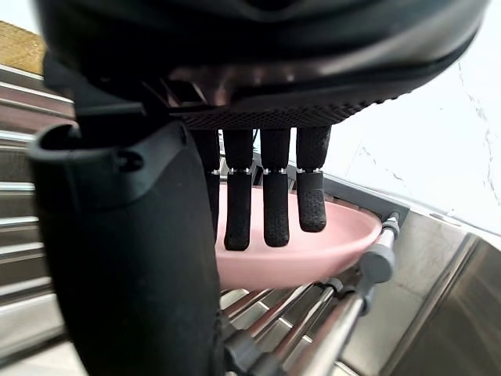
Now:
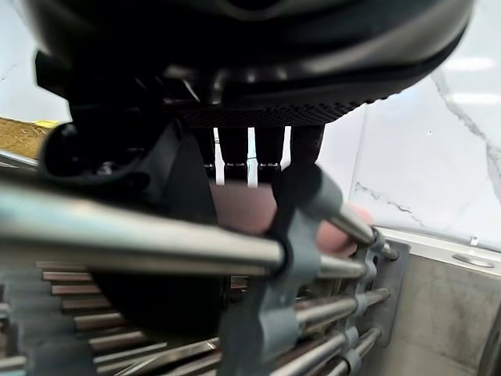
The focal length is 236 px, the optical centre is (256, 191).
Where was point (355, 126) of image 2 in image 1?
hidden
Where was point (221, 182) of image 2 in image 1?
hidden
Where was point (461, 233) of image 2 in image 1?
[441, 205]
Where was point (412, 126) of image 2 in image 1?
[426, 101]
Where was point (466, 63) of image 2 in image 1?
[491, 50]
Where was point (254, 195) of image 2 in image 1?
hidden
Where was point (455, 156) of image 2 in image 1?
[456, 136]
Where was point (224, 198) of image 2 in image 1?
hidden
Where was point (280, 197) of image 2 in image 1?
moved
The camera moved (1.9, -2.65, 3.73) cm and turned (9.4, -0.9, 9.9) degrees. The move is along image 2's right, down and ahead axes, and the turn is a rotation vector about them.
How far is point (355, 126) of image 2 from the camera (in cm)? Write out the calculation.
Match in image 1: hidden, so can't triangulate
Depth by eye: about 39.4 cm
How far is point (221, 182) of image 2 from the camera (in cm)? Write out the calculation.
Match in image 1: hidden, so can't triangulate
Depth by eye: about 11.2 cm
